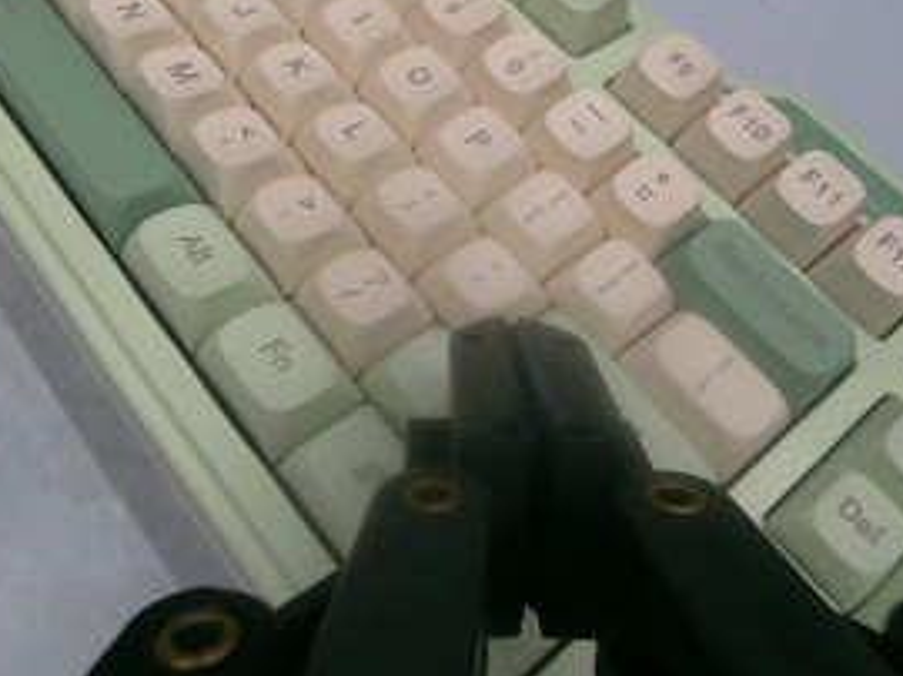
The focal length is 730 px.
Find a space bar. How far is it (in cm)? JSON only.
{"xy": [118, 172], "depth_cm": 12.3}
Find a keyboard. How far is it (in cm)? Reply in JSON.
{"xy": [312, 158], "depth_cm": 13.4}
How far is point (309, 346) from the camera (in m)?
0.114
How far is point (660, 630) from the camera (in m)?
0.062
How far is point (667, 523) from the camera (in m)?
0.067
